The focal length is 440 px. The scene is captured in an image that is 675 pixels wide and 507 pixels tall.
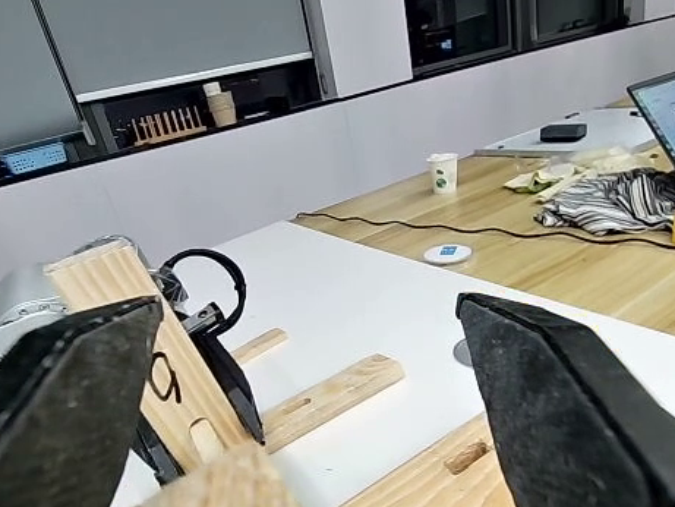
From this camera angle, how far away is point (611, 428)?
57 mm

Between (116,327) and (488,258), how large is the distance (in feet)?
2.268

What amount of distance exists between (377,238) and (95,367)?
85.0cm

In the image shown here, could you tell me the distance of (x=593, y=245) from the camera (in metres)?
0.683

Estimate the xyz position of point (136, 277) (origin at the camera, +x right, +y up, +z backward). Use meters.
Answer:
(-0.093, -0.011, -0.199)

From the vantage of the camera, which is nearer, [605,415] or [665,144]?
[605,415]

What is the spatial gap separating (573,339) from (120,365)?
7.6cm

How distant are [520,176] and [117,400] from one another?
113.5 centimetres

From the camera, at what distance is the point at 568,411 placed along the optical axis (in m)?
0.063

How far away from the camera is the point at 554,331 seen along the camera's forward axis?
0.237ft

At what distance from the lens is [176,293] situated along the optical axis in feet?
0.936

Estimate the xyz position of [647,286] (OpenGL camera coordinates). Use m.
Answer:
(0.363, -0.041, -0.552)

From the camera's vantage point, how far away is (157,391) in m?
0.200

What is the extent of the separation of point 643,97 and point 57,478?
89.6cm

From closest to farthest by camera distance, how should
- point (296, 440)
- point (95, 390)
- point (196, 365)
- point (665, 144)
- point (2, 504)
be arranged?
point (2, 504) → point (95, 390) → point (196, 365) → point (296, 440) → point (665, 144)

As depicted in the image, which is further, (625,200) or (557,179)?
(557,179)

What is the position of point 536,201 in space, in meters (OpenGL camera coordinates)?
(0.385, 0.098, -0.915)

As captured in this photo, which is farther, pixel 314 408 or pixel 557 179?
pixel 557 179

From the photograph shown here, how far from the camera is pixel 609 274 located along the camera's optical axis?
0.596m

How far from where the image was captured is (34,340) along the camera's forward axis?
6.5cm

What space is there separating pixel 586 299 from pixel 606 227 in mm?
214

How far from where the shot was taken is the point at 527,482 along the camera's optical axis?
0.073 metres

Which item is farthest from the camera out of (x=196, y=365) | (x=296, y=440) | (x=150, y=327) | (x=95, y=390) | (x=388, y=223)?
(x=388, y=223)
